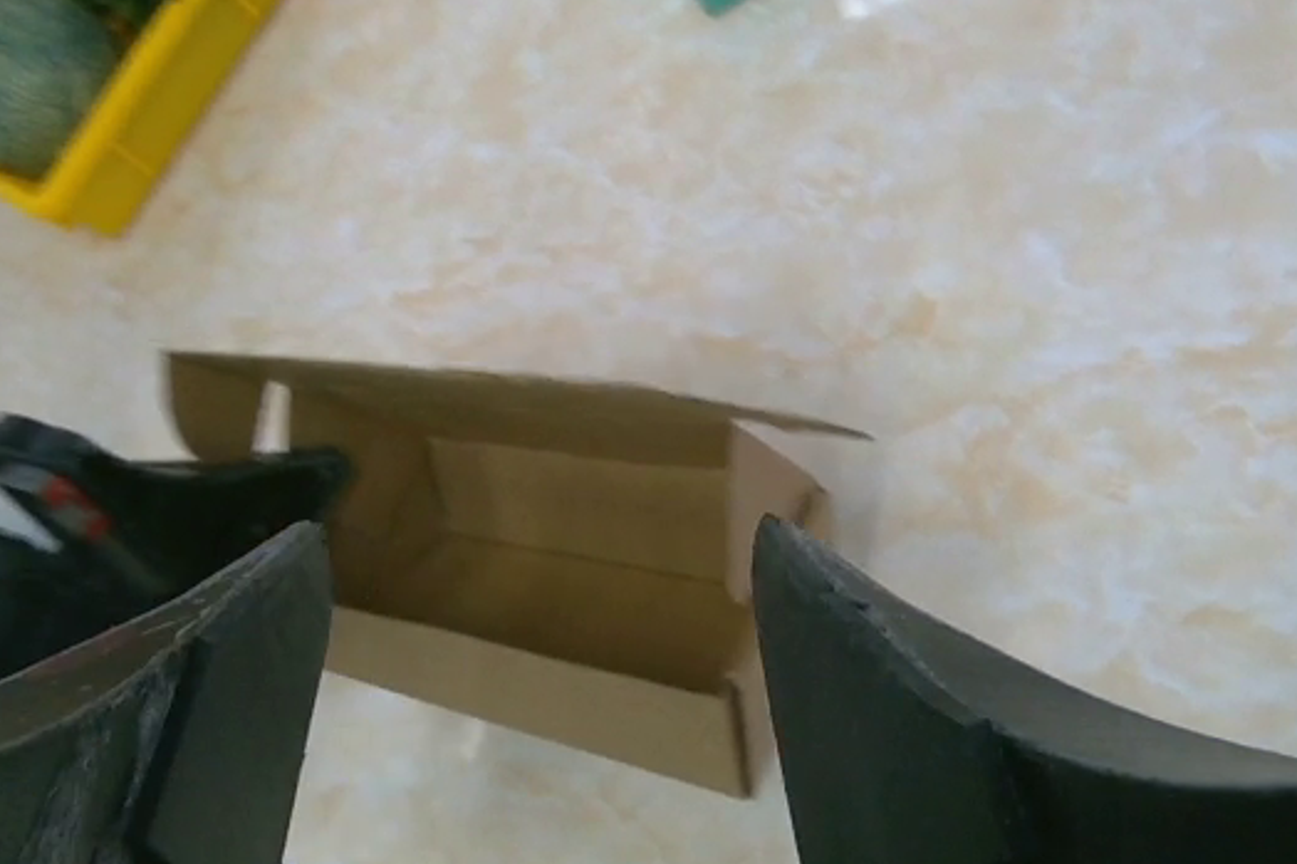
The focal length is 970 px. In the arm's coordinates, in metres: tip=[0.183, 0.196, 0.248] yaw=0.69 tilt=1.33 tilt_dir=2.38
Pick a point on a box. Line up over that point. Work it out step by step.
Box: at (543, 538)
Where the gripper would land: (828, 723)
Error right in the picture ~ -0.110 m
Error up in the picture ~ 0.080 m
Picture right, in the arm's axes = (cos(yaw), sin(yaw)) = (cos(0.69), sin(0.69)) = (0.771, 0.637)
Picture up, in the arm's axes = (-sin(yaw), cos(yaw)) = (-0.637, 0.771)
Move = error right * picture right + error up * picture up = -0.110 * (0.771, 0.637) + 0.080 * (-0.637, 0.771) = (-0.136, -0.008) m
Target = tip + move = (0.183, 0.196) + (-0.136, -0.008) = (0.047, 0.188) m
Length of the move = sqrt((-0.136)**2 + (-0.008)**2) = 0.136 m
Lined up already (within 0.02 m)? 0.136 >= 0.02, so no
